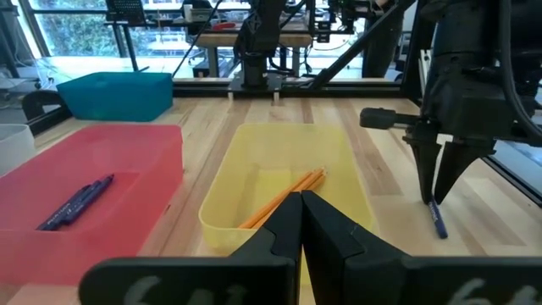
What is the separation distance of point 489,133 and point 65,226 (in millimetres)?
408

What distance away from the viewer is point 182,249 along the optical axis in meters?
0.257

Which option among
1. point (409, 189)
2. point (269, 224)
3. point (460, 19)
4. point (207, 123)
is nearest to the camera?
point (269, 224)

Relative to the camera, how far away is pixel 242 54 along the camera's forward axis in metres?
0.606

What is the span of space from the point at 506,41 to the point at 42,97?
73.9 centimetres

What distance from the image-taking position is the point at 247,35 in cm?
57.6

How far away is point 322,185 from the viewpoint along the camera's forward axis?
1.115 feet

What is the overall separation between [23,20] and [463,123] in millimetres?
5166

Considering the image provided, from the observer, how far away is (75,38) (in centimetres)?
385.4

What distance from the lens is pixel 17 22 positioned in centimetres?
355.9

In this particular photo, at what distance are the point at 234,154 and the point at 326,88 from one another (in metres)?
0.417

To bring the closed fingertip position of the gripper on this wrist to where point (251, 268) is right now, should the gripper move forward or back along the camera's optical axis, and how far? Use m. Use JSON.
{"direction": "back", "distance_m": 0.075}

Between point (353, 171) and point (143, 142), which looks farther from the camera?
point (143, 142)

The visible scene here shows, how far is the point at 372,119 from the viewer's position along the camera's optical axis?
28.5cm

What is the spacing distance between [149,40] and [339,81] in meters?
4.066

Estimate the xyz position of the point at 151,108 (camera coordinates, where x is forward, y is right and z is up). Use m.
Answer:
(0.537, -0.241, 0.093)

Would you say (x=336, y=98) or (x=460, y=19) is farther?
(x=336, y=98)

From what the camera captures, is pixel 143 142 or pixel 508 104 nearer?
pixel 508 104

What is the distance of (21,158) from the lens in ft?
1.091

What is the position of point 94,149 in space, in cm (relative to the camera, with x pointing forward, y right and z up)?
(34.8, -23.0, 0.7)

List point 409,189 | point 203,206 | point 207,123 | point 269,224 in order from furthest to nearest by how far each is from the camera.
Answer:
point 207,123, point 409,189, point 203,206, point 269,224

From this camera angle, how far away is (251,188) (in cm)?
34.0

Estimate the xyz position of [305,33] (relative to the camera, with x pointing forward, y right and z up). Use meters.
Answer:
(1.832, 0.211, 0.815)

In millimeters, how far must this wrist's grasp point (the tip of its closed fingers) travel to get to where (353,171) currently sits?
176

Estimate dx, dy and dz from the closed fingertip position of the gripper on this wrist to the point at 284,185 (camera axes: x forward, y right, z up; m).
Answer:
(0.234, 0.003, -0.019)

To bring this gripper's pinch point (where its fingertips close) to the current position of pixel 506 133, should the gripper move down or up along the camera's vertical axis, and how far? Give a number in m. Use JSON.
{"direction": "up", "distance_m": 0.037}

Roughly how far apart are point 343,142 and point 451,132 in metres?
0.113
